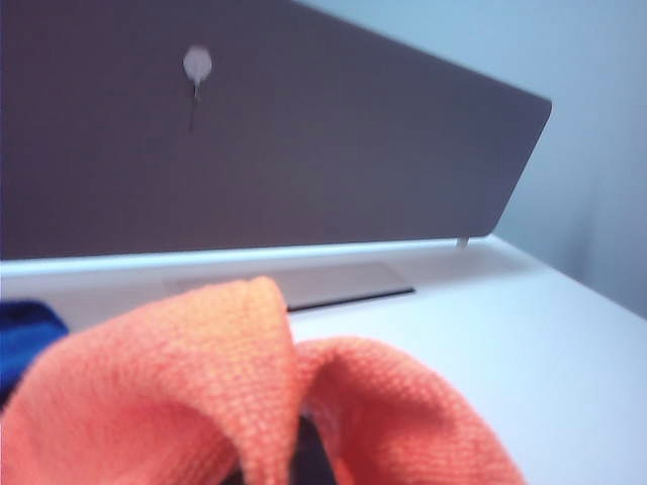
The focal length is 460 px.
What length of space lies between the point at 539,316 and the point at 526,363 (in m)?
0.19

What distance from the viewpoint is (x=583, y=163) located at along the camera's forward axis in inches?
47.04

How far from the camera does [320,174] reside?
0.68 m

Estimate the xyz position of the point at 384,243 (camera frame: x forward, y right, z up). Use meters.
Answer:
(0.867, 0.100, 0.001)

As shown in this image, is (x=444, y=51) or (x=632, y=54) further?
(x=444, y=51)

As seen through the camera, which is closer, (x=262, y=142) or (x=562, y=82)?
(x=262, y=142)

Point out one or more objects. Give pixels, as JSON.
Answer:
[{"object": "rag", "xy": [203, 405]}]

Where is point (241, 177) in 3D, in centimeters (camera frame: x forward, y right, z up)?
(59.3, -11.8, 8.6)

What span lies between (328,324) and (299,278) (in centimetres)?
11.3

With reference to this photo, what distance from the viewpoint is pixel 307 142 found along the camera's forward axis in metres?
0.63

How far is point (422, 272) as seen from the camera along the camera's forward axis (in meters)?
0.84

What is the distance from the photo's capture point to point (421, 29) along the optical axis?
144.2 cm

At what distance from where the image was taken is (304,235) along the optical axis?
720mm

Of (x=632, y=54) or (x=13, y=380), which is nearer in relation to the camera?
(x=13, y=380)

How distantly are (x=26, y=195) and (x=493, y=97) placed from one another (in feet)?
2.44

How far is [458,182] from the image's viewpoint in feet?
2.98

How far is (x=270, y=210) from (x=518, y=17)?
3.332 feet

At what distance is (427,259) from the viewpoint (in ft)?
2.98
